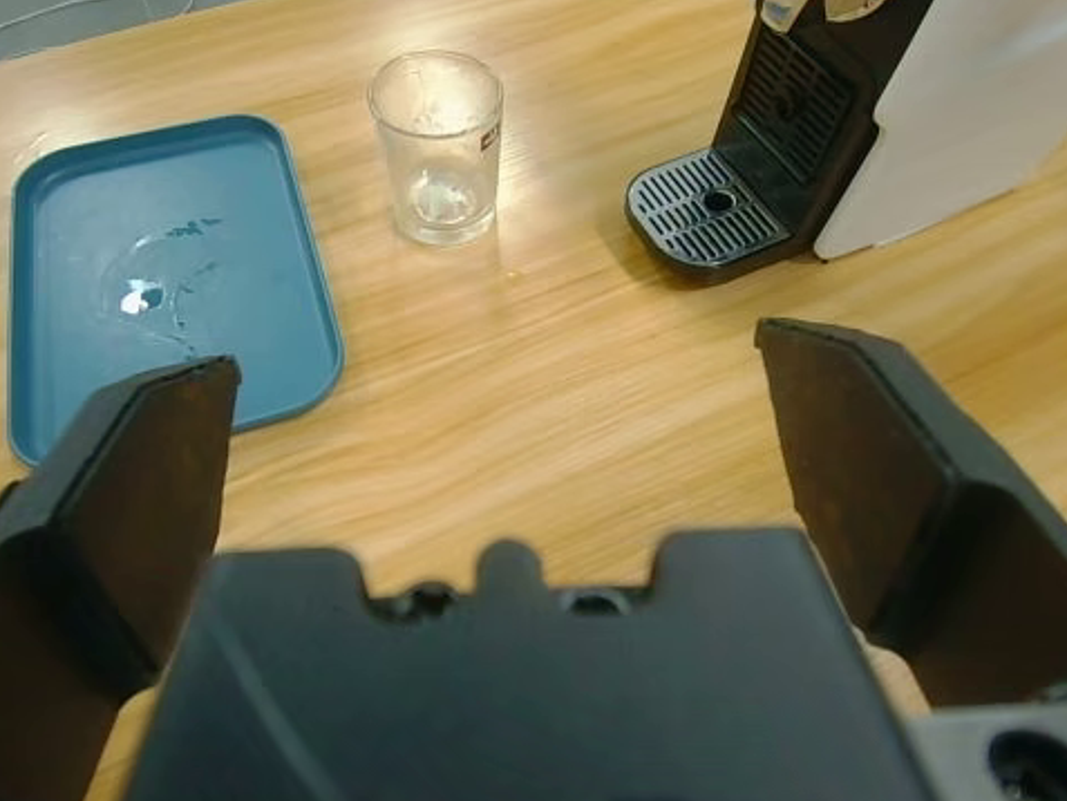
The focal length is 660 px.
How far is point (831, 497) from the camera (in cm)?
9.4
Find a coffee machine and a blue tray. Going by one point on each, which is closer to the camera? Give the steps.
Coffee machine: at (969, 32), depth ≈ 27.8 cm
Blue tray: at (162, 287), depth ≈ 39.1 cm
Depths: 27.8 < 39.1
Closer: coffee machine
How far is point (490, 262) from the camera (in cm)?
40.6
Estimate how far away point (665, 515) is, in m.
0.329
